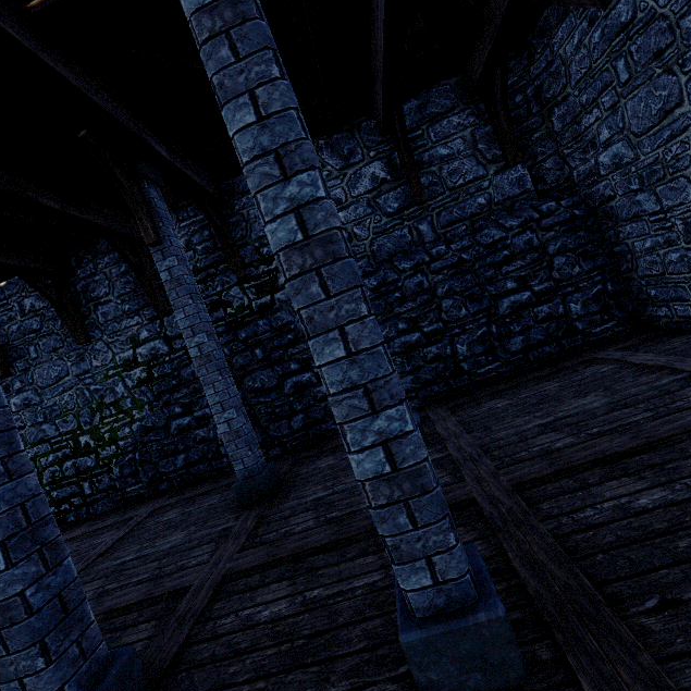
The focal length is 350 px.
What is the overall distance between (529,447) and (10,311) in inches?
439

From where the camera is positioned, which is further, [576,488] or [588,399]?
[588,399]

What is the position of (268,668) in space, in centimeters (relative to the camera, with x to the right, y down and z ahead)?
(-51, 213, 229)

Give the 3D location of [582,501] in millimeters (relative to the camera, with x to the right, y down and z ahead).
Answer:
(1860, 1219, 2732)

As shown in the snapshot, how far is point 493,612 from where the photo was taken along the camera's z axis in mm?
1666

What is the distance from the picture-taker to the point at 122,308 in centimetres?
805

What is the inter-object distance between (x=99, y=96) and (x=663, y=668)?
264 inches

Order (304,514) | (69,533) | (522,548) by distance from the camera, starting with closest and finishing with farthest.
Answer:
(522,548)
(304,514)
(69,533)

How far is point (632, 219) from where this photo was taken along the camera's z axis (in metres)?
5.92

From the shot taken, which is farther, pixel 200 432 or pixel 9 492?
pixel 200 432

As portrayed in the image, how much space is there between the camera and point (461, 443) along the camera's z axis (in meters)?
4.53

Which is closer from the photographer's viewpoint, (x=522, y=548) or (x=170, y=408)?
(x=522, y=548)

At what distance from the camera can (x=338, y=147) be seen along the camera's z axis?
728 cm

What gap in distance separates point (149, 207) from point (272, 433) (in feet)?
15.2

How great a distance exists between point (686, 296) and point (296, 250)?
6742 mm

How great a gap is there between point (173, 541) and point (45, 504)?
3.26m

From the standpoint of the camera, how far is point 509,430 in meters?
4.46

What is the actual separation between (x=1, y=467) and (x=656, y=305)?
8647mm

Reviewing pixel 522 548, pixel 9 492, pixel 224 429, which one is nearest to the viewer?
pixel 9 492

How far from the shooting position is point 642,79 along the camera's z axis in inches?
192

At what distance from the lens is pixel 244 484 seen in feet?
17.1

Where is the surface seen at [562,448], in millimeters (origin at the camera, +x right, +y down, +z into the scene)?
(2226, 1060, 3580)

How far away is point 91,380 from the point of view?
822 centimetres
